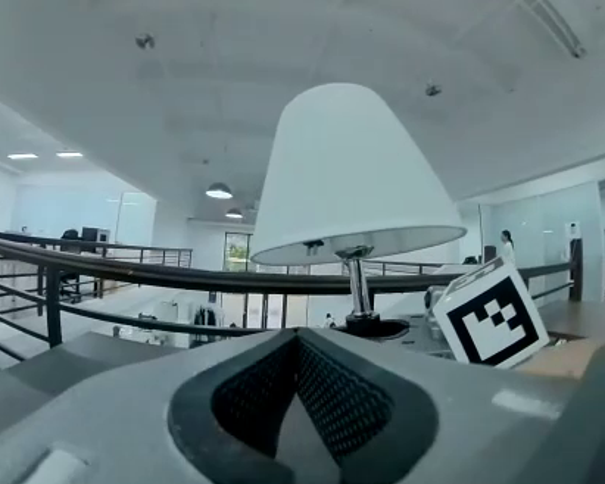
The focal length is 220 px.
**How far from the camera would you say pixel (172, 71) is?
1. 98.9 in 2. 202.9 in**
1

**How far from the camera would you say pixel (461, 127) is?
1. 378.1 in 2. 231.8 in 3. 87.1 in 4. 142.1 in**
4

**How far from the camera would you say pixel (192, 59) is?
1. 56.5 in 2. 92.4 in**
2

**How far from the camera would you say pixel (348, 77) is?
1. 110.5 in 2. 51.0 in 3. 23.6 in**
1

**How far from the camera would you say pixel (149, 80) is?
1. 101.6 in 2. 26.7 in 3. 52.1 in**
1

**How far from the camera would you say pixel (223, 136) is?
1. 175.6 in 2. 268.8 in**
1

